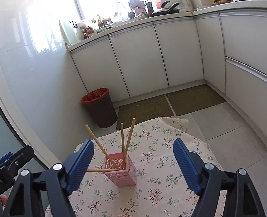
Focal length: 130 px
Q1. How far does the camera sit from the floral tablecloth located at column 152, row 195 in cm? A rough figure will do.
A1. Approximately 31 cm

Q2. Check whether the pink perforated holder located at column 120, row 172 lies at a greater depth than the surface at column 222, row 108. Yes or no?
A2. No

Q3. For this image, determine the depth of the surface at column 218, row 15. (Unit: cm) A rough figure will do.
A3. Approximately 52 cm

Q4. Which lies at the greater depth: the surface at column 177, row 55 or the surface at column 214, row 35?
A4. The surface at column 177, row 55

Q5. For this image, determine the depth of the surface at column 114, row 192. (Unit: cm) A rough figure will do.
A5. Approximately 35 cm

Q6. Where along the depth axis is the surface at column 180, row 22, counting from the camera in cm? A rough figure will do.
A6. Approximately 88 cm

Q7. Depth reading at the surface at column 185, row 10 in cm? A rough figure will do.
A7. Approximately 99 cm

